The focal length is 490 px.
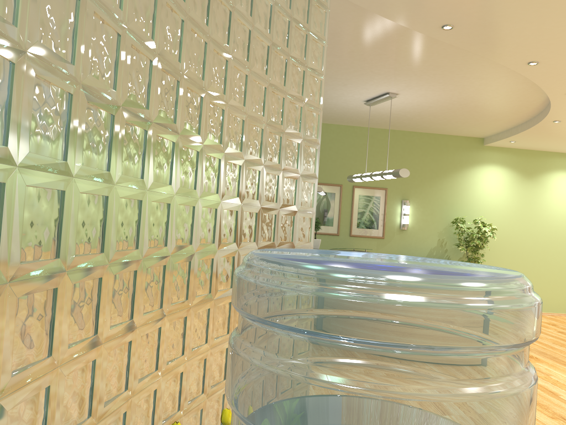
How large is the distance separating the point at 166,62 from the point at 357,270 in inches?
50.7

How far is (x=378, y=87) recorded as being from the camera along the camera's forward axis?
689 centimetres

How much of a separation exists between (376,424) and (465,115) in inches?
336

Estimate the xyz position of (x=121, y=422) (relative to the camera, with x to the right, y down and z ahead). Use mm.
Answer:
(-453, 588, 1373)

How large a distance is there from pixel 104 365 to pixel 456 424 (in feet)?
3.54

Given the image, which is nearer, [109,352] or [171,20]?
[109,352]

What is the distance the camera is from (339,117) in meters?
8.93

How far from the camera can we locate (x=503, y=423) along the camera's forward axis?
15.1 inches

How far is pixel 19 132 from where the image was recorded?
84 centimetres

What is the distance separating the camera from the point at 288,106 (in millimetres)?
2558

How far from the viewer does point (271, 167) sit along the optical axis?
8.00 ft

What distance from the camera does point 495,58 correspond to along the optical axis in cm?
503

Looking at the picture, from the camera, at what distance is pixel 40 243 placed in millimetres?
938

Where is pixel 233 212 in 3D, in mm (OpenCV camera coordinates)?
(-214, -1, 2122)

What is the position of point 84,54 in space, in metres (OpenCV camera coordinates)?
(-0.43, -0.34, 1.05)

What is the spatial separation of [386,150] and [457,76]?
3.59 m

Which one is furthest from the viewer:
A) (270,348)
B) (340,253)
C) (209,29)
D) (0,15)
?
(209,29)

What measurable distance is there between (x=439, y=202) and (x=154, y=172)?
9.05 m

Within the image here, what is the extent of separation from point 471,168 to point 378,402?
1029 centimetres

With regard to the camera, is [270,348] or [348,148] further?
[348,148]

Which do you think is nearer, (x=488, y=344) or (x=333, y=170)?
(x=488, y=344)

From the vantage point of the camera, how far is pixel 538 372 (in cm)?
569

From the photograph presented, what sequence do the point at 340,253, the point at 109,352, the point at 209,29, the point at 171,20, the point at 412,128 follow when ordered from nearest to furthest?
the point at 340,253, the point at 109,352, the point at 171,20, the point at 209,29, the point at 412,128
